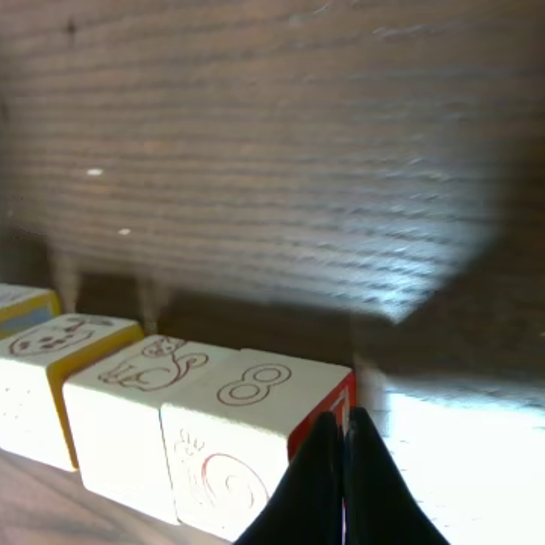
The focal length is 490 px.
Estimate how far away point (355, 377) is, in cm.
11.2
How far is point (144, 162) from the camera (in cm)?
12.2
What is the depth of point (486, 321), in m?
0.10
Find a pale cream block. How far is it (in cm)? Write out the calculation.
Location: (117, 392)
Opposite edges: (105, 495), (162, 337)
Span in pixels = sqrt((162 - 105)**2 + (495 - 337)**2) = 168 px
True span ~ 3.9 cm
Depth = focal length * true span / span in pixels = 490 * 3.9 / 168 = 11.4 cm
